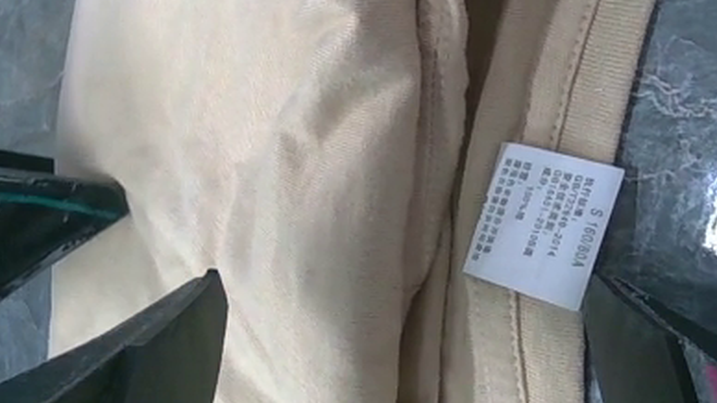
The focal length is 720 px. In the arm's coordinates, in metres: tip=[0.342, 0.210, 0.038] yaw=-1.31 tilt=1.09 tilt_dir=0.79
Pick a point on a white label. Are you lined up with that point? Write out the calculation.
White label: at (544, 224)
Where the gripper would land if lowered straight down: (491, 283)
Gap right in the picture ≈ 0.019 m
Gap up in the picture ≈ 0.014 m
Picture right, in the arm's axes = (cos(yaw), sin(yaw)) = (cos(-1.31), sin(-1.31)) = (0.258, -0.966)
Picture up, in the arm's axes = (-sin(yaw), cos(yaw)) = (0.966, 0.258)
Move = gap right * picture right + gap up * picture up = 0.019 * (0.258, -0.966) + 0.014 * (0.966, 0.258) = (0.018, -0.015) m
New position = tip + move = (0.342, 0.210) + (0.018, -0.015) = (0.360, 0.195) m
Length of the move = sqrt(0.018^2 + (-0.015)^2) = 0.023 m
Lined up (within 0.02 m)? 0.023 >= 0.02, so no
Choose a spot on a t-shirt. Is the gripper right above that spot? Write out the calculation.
T-shirt: at (274, 117)
Where the gripper would land if lowered straight down: (491, 283)
Gap right in the picture ≈ -0.041 m
Gap up in the picture ≈ 0.040 m
Picture right, in the arm's axes = (cos(yaw), sin(yaw)) = (cos(-1.31), sin(-1.31)) = (0.258, -0.966)
Picture up, in the arm's axes = (-sin(yaw), cos(yaw)) = (0.966, 0.258)
Move = gap right * picture right + gap up * picture up = -0.041 * (0.258, -0.966) + 0.040 * (0.966, 0.258) = (0.028, 0.050) m
New position = tip + move = (0.342, 0.210) + (0.028, 0.050) = (0.370, 0.260) m
Length of the move = sqrt(0.028^2 + 0.050^2) = 0.057 m
Lined up (within 0.02 m)? 0.057 >= 0.02, so no
